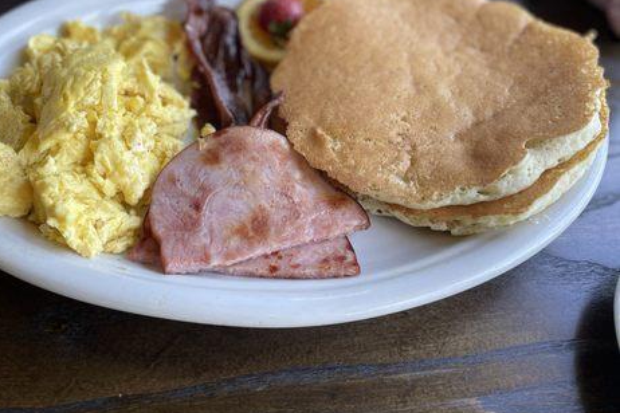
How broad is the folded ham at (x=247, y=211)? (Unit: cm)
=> About 9.0 cm
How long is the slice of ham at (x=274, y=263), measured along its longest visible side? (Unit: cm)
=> About 9.3 cm
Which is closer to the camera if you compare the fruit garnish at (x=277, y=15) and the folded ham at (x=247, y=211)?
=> The folded ham
